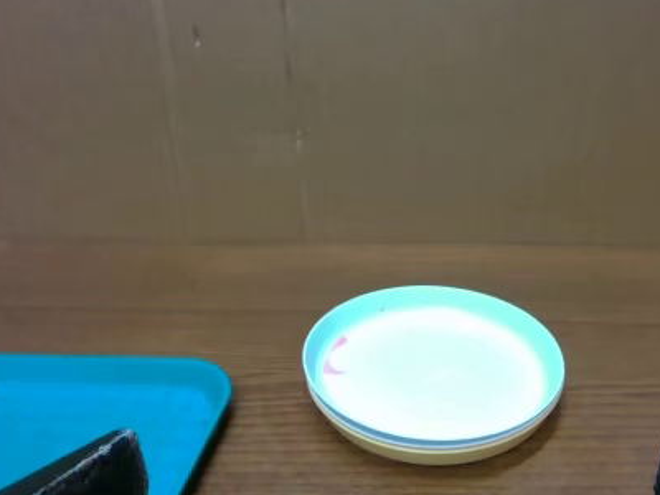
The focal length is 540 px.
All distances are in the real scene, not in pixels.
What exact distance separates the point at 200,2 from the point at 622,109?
1.459 feet

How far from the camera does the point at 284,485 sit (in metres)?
0.319

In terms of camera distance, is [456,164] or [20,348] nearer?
[20,348]

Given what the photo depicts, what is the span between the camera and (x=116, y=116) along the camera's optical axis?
64.8cm

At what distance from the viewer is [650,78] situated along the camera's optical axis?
0.493 m

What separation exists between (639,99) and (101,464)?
571mm

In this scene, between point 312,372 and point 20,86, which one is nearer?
point 312,372

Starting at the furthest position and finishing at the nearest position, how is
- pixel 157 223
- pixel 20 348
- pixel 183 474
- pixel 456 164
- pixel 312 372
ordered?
pixel 157 223
pixel 456 164
pixel 20 348
pixel 312 372
pixel 183 474

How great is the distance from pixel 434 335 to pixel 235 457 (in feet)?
0.584

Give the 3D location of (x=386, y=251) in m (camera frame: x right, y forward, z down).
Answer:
(0.067, 0.614, 0.005)

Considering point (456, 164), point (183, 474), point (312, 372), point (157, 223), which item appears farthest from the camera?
point (157, 223)

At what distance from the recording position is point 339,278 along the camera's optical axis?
1.850 feet

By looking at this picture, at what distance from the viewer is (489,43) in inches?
20.46

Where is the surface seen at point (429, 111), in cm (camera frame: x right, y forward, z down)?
(10.6, 56.0, -14.3)

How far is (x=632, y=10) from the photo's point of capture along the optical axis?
1.560 feet

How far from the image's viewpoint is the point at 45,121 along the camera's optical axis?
2.207 feet

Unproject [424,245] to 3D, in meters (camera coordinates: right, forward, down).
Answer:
(0.112, 0.619, -0.003)

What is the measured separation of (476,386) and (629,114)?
1.108ft

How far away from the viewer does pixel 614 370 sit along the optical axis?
14.98 inches

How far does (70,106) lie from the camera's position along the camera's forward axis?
65.7 cm

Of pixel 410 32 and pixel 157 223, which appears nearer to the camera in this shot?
pixel 410 32

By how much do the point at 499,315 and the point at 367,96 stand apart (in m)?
0.279

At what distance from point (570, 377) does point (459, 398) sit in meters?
0.091
